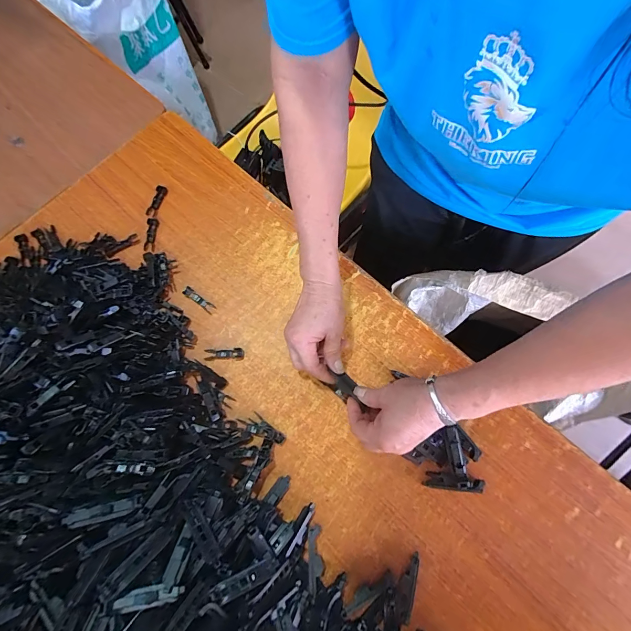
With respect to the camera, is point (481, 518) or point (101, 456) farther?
point (481, 518)

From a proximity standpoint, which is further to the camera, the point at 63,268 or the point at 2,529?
the point at 63,268

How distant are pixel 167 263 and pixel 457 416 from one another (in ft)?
1.463

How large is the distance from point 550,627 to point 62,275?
777 millimetres

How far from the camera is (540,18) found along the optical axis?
16.6cm

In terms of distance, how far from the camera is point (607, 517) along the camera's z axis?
0.428 metres

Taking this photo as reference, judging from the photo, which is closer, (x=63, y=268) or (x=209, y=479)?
(x=209, y=479)

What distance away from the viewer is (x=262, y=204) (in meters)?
0.555

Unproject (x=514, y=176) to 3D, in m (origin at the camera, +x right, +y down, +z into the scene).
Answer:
(0.168, -0.117, 0.287)

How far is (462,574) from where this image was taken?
1.368 feet

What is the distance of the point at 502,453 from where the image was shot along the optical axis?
1.465 ft

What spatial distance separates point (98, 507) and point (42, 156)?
570 mm

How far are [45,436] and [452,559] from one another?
19.67 inches

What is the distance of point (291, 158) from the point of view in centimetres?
37.0

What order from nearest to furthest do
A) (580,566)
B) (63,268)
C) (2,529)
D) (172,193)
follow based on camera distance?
(2,529), (580,566), (63,268), (172,193)

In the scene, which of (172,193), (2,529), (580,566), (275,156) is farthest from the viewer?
(275,156)

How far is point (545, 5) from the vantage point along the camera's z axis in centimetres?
16.2

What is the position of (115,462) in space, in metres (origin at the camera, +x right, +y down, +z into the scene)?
(-0.229, 0.168, 0.390)

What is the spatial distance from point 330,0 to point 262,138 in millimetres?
486

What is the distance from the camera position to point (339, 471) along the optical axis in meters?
0.450

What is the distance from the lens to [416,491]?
1.454ft

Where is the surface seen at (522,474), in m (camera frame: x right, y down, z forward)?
(0.267, 0.205, 0.441)

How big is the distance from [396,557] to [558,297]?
1.366ft
